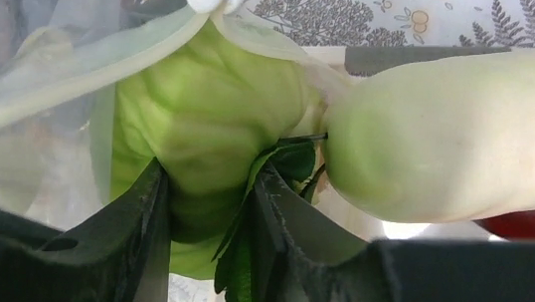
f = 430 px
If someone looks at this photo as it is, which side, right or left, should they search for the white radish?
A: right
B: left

A

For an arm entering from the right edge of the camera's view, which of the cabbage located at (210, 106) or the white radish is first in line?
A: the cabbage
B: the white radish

B

